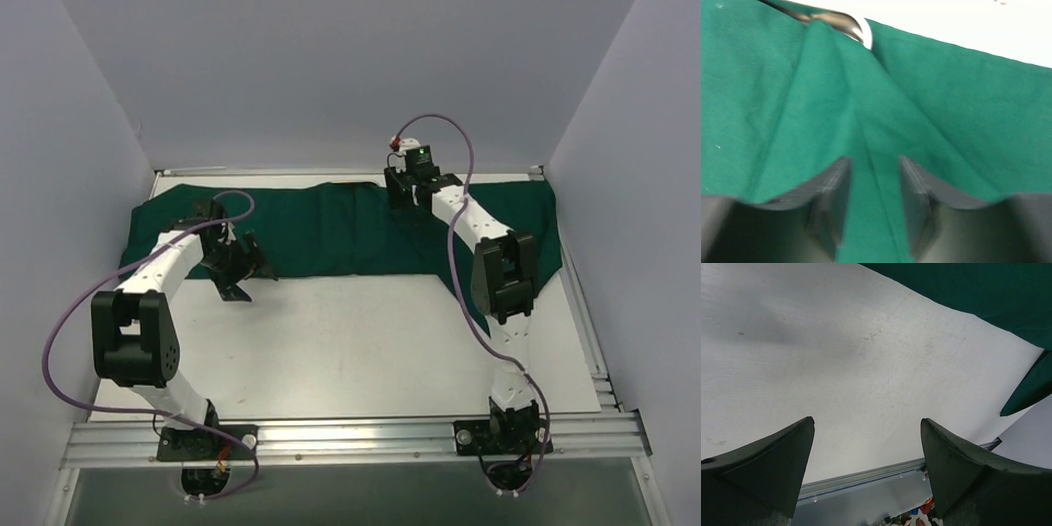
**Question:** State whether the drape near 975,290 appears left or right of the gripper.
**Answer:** right

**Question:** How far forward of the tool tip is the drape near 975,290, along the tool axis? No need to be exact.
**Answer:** 5 inches

